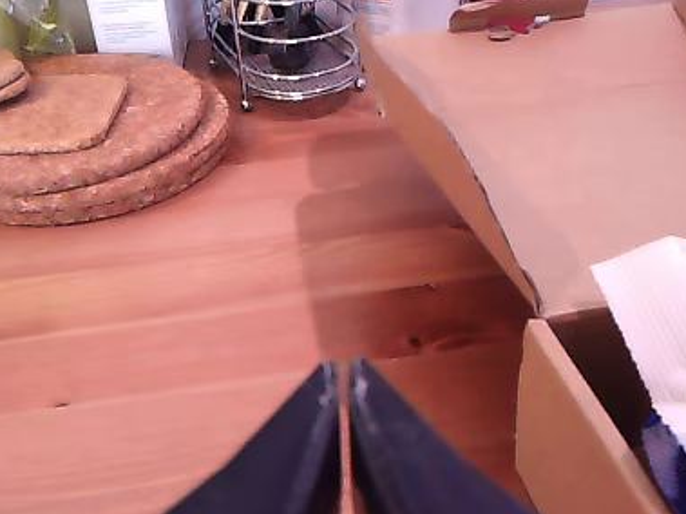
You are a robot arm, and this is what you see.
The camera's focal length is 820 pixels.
Question: Let me know the depth of the desk at (87, 308).
A: 0.572 m B: 0.943 m C: 0.347 m D: 0.210 m
Answer: C: 0.347 m

Question: For this photo, is pixel (29, 442) or the cardboard box at (574, 471) closer to the camera?
A: the cardboard box at (574, 471) B: pixel (29, 442)
Answer: A: the cardboard box at (574, 471)

Question: Depth ordering question: pixel (87, 295) in front of pixel (174, 6) relative to the camera?
A: Yes B: No
Answer: A: Yes

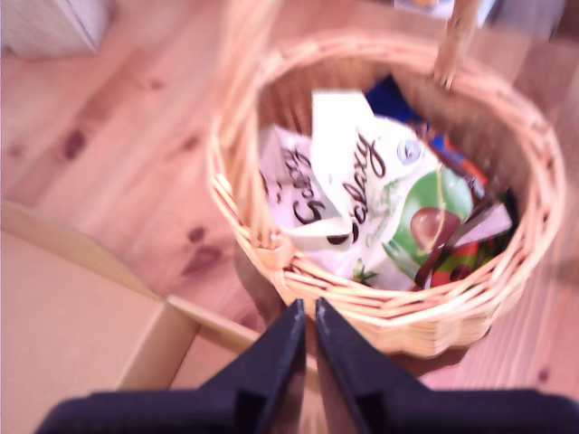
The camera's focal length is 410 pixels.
Question: Let me know the depth of the basket at (380, 299).
A: 0.351 m B: 0.071 m C: 0.121 m D: 0.206 m
Answer: D: 0.206 m

Question: For this photo, is the white bag at (371, 200) or pixel (368, 365) closer to the camera?
A: pixel (368, 365) B: the white bag at (371, 200)
Answer: A: pixel (368, 365)

Question: Depth ordering question: pixel (5, 195) in front of pixel (363, 155) relative to the camera?
A: No B: Yes
Answer: A: No

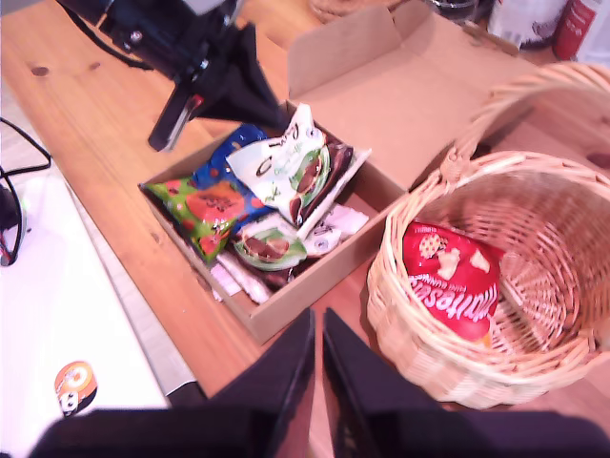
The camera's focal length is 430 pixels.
Question: Let me know the depth of the white bag at (290, 173).
A: 0.928 m B: 1.924 m C: 0.448 m
Answer: C: 0.448 m

Question: For this photo, is pixel (467, 58) or pixel (522, 220) closer to the camera?
A: pixel (467, 58) B: pixel (522, 220)
Answer: B: pixel (522, 220)

Question: Depth ordering question: the cardboard box at (315, 277) in front of the woven basket at (419, 354) relative to the camera?
A: Yes B: No
Answer: B: No

